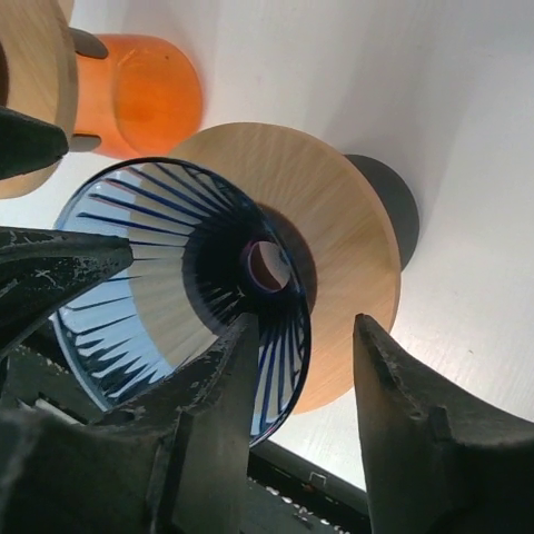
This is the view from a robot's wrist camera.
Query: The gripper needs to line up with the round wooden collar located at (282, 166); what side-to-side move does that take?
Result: Left: 0.4 inches.
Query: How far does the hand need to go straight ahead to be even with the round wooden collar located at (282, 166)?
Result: Approximately 2.3 inches.
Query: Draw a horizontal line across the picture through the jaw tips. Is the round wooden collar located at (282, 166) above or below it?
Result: Above.
